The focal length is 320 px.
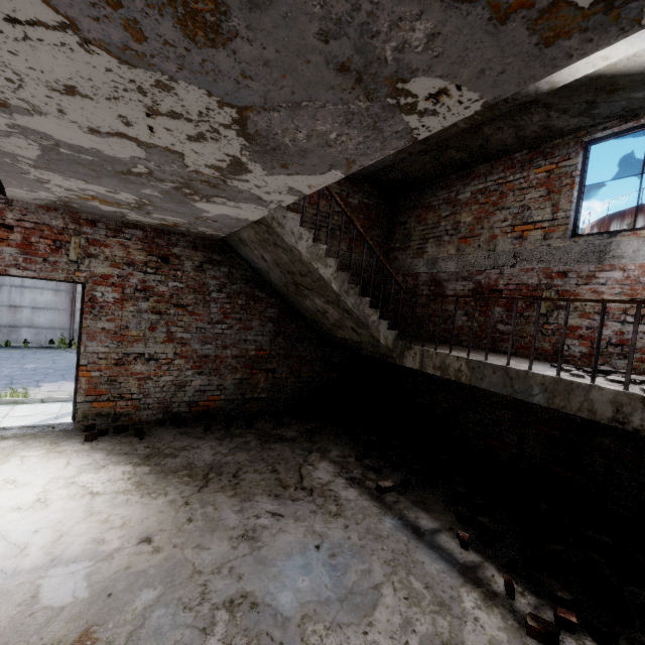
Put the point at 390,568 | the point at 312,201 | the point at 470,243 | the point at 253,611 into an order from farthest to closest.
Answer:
the point at 312,201
the point at 470,243
the point at 390,568
the point at 253,611

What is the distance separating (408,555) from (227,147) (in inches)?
148

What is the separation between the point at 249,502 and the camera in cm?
357

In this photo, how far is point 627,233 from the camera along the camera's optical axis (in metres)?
4.06

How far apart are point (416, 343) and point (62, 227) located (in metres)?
5.64

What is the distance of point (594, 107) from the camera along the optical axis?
13.3 ft

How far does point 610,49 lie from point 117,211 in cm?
574

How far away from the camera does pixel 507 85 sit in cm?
130

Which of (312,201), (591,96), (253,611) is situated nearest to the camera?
(253,611)

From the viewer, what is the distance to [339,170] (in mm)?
2279

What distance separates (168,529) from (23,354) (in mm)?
15776

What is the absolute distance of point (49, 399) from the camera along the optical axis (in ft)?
29.1

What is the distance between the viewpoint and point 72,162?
2.71 meters

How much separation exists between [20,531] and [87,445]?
66.8 inches

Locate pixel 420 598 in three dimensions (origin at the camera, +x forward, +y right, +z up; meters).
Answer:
(2.59, 0.79, -2.22)

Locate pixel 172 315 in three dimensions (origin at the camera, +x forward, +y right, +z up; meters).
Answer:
(5.42, -2.52, 0.11)

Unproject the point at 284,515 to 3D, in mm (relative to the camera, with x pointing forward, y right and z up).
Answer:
(3416, -400, -2044)

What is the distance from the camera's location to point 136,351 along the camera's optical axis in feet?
17.0

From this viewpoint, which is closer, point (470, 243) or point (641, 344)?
point (641, 344)

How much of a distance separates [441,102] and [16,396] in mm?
12248

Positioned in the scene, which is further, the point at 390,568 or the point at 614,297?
the point at 614,297

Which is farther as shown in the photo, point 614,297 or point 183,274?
point 183,274

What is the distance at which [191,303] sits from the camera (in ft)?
18.2
